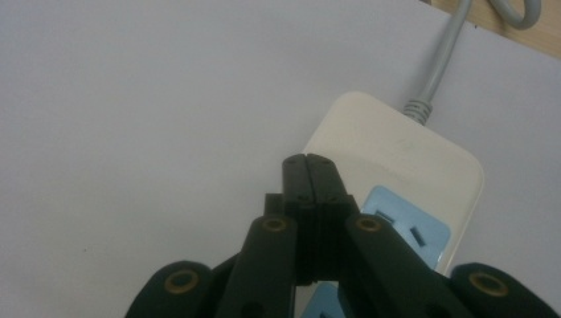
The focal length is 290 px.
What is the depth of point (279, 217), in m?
0.076
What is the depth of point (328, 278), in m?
0.083
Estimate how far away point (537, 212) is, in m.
0.143
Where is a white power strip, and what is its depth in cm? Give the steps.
Location: (387, 153)
Endpoints: (330, 110), (467, 223)
Apparent size = √((467 - 330)² + (223 - 110)²) = 178 px
True size ≈ 6.9 cm
Distance = focal length · true size / apparent size = 290 · 6.9 / 178 = 11.2 cm
